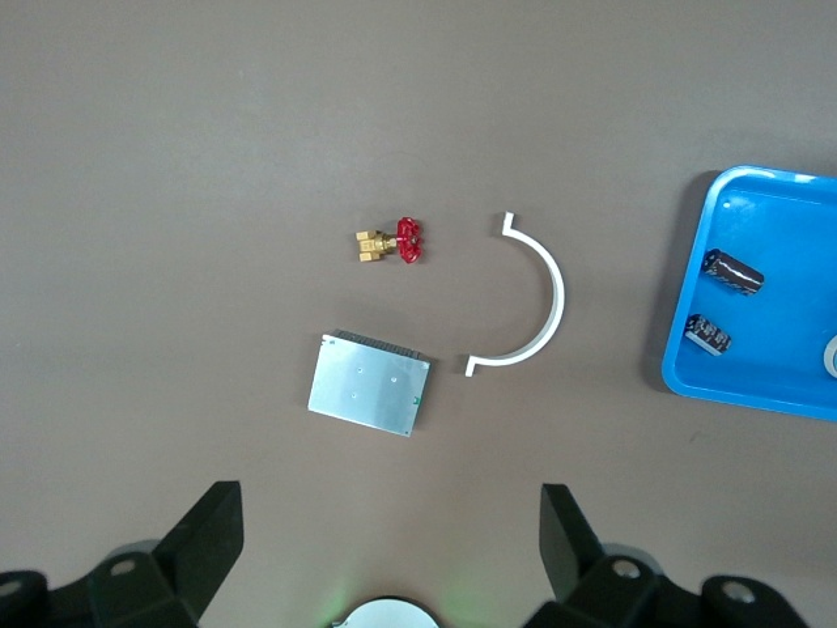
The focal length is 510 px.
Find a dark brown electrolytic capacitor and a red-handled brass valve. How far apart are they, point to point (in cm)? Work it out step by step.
Dark brown electrolytic capacitor: at (746, 280), depth ≈ 55.9 cm
Red-handled brass valve: at (373, 242), depth ≈ 58.3 cm
Gap in the image plane ≈ 41.8 cm
Depth gap = 58.3 - 55.9 = 2.4 cm
Straight-line distance = √(gap in the image plane² + depth gap²) = √(41.8² + 2.4²) = 41.9 cm
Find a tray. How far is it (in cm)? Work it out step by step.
Position in the image: (772, 219)
Edge pixels: (747, 406), (783, 172)
Apparent span = √((783 - 747)² + (406 - 172)²) = 237 px
Actual span ≈ 26.4 cm
Depth = focal length × actual span / apparent span = 510 × 26.4 / 237 = 56.8 cm
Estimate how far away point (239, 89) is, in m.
0.581
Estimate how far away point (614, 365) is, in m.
0.618
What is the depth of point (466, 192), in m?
0.588
